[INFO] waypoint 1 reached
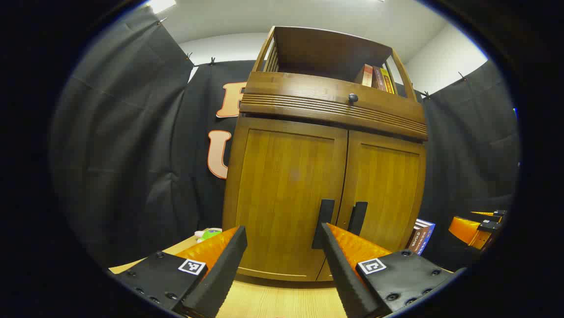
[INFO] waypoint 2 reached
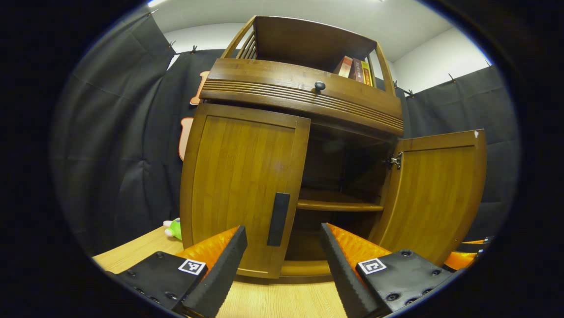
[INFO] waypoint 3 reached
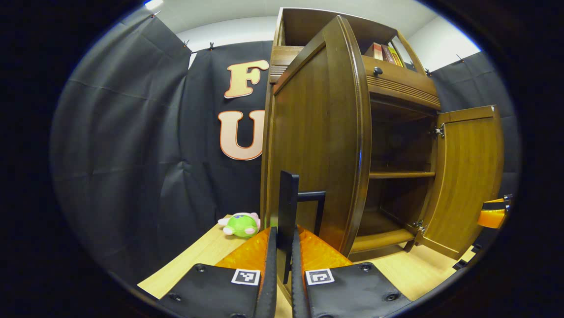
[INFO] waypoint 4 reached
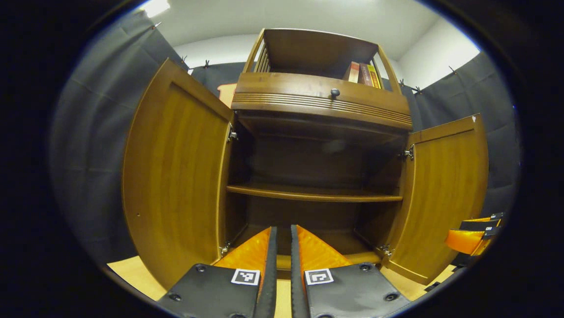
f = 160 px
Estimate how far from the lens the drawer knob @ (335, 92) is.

About 0.38 m

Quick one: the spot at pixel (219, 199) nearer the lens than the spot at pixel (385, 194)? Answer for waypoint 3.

No

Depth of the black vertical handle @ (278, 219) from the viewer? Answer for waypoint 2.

About 0.31 m

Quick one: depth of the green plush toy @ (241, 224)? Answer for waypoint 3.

About 0.58 m

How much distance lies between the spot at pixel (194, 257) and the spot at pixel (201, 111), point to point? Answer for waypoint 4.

About 0.36 m

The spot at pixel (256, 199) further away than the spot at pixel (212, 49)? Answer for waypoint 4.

No

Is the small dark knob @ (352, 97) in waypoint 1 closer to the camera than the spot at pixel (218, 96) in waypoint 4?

Yes

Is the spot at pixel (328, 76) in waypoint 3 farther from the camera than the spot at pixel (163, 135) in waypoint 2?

No

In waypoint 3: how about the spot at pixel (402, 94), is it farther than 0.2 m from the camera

Yes

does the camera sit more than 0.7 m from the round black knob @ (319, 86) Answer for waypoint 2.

No

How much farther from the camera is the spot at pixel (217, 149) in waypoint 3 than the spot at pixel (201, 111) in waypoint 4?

0.66 m

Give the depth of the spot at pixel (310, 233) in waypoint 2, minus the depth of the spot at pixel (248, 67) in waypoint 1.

-0.30 m

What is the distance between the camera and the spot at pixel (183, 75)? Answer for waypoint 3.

About 0.82 m

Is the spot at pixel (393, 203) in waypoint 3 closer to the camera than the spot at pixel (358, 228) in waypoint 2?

No

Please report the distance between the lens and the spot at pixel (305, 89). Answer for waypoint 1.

About 0.38 m

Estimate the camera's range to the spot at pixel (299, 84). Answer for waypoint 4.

About 0.41 m

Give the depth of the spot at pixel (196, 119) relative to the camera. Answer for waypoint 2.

About 0.32 m

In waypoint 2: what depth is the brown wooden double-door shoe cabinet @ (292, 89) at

About 0.34 m

